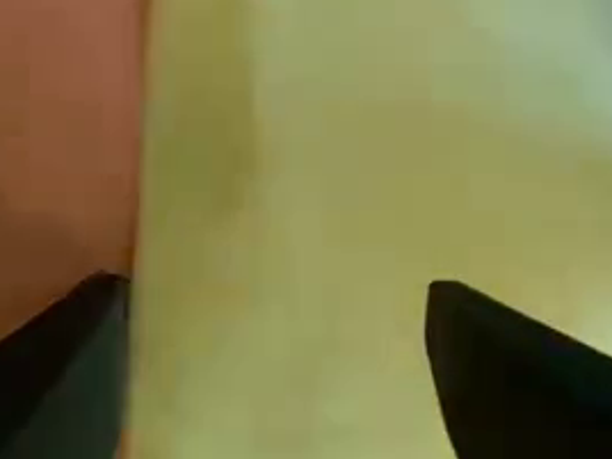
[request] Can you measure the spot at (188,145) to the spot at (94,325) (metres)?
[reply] 0.041
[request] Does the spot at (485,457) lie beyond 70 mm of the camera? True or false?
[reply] true
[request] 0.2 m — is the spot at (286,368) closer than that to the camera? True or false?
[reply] true
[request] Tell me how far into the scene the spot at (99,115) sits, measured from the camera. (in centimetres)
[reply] 10.7
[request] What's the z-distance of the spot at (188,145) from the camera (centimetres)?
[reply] 11.7
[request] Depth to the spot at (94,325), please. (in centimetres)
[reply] 8.4
